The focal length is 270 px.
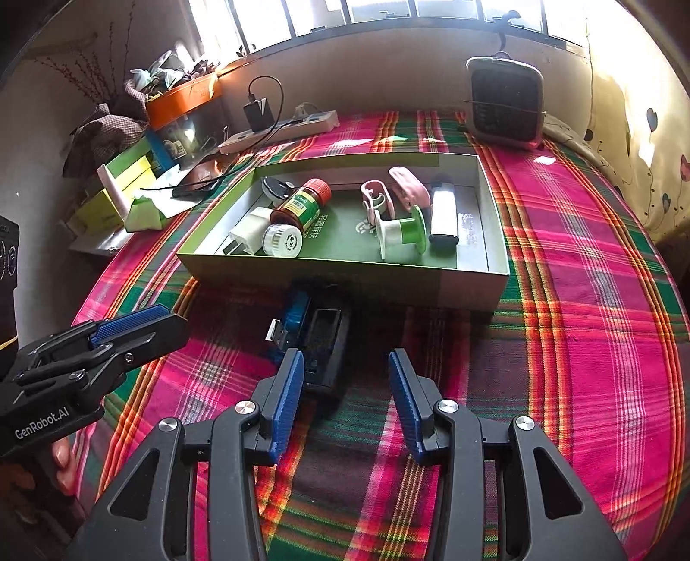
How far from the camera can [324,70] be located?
445 mm

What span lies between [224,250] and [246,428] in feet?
0.59

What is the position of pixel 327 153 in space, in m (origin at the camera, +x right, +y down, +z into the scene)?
(-0.023, -0.189, 0.336)

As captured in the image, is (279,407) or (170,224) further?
(170,224)

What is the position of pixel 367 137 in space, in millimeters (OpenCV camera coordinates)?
(38, -237, 365)

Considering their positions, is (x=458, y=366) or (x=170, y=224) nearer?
(x=458, y=366)

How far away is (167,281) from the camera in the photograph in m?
0.23

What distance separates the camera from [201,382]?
0.499 ft

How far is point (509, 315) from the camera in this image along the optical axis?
5.46 inches

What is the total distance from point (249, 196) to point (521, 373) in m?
0.30

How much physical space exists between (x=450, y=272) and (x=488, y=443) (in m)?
0.09

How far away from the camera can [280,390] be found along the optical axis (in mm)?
89

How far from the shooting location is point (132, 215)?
0.982ft

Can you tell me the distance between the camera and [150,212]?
29.7cm

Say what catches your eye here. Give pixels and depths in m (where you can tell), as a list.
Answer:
- black-and-blue USB gadget (311, 337): 0.140 m
- box (503, 255): 0.129 m
- brown bottle (302, 205): 0.205 m
- small white jar (283, 242): 0.189 m
- green spool (401, 235): 0.167 m
- plaid cloth (582, 281)

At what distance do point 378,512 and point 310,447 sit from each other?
1.91 inches

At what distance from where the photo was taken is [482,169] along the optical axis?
0.597ft

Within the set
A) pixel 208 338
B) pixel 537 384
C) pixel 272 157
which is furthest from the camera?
pixel 272 157
